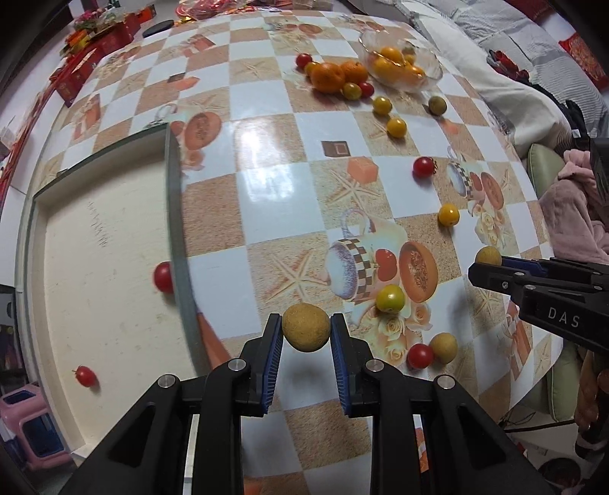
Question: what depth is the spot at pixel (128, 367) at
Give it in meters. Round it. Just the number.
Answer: 0.14

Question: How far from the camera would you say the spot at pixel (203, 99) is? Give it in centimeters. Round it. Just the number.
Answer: 20

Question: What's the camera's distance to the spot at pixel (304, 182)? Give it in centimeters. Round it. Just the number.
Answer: 19

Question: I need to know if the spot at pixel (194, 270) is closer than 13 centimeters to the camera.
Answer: No.

